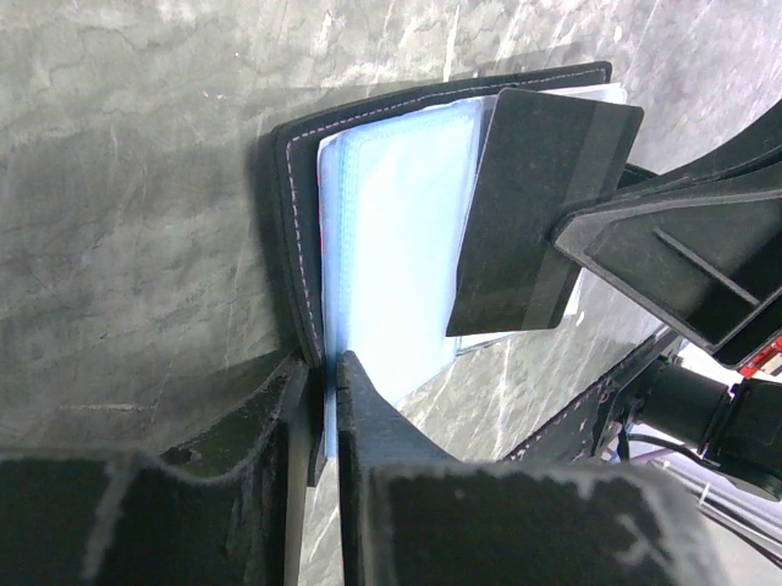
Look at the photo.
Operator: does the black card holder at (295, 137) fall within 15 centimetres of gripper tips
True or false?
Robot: True.
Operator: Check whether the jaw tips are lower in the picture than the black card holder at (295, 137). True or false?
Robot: True.
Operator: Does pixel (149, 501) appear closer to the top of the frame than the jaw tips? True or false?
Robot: False.
